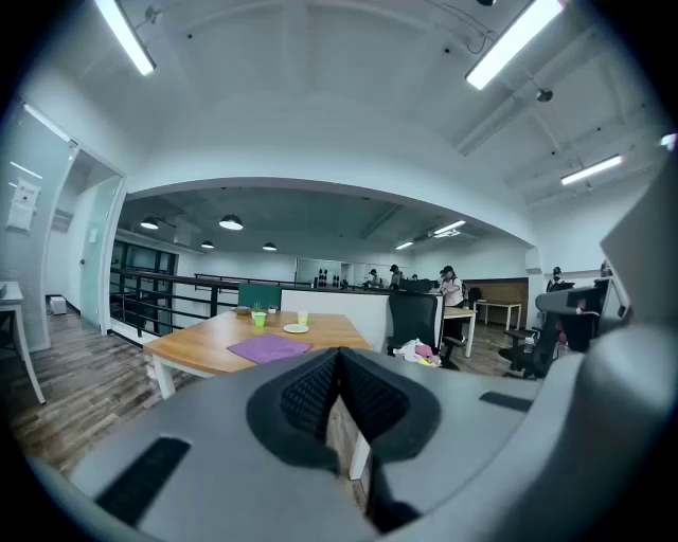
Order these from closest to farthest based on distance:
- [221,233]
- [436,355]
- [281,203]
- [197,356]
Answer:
[197,356] < [436,355] < [281,203] < [221,233]

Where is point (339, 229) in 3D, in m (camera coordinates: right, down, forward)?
(0.076, -1.391, 5.328)

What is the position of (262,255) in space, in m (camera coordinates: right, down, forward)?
(-2.489, -0.474, 4.997)

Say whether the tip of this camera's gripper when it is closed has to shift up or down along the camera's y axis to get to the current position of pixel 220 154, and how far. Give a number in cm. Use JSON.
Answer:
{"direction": "up", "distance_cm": 148.7}

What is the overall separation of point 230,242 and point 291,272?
2368mm

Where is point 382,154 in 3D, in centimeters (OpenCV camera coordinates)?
(57.9, -147.4, 172.3)

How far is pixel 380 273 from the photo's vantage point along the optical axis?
5336 millimetres

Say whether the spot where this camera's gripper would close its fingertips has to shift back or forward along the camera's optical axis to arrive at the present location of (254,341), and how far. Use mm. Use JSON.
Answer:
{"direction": "forward", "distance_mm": 562}

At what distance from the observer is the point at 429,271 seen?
5340 mm

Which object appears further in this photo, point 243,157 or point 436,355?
point 243,157

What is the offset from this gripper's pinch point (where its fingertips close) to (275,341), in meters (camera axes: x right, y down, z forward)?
(-0.307, 0.296, 0.602)

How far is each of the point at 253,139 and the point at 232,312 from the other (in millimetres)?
2016

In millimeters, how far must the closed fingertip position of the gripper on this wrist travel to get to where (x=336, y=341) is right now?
748

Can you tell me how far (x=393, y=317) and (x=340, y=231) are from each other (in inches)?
169.42

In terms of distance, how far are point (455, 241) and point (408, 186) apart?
4311mm

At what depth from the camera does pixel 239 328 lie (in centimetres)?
80.8

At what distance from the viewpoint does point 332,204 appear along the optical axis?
418.6 cm

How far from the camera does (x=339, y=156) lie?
1.64m

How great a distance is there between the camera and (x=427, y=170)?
5.930 ft

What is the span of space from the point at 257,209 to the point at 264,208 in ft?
0.73

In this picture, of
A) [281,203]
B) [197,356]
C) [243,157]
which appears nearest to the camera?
[197,356]

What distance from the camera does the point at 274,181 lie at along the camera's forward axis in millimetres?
1584

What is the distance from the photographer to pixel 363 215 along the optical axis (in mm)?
4691

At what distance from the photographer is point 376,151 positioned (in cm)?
171.3

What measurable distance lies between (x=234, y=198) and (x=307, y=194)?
6.644 ft
